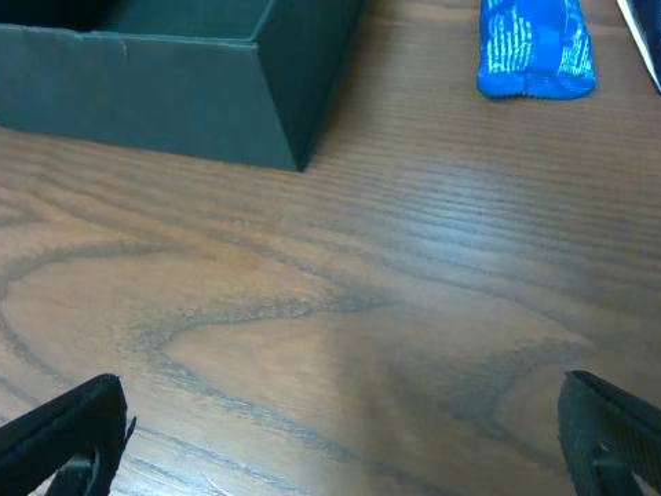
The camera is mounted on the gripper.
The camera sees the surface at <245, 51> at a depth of 0.165m.
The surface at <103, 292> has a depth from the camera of 0.217m.
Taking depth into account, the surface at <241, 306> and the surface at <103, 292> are 0.071m apart.
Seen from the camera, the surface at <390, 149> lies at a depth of 0.233m.
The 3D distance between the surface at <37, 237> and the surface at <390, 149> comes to 0.194m.
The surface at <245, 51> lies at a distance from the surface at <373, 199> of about 0.091m.
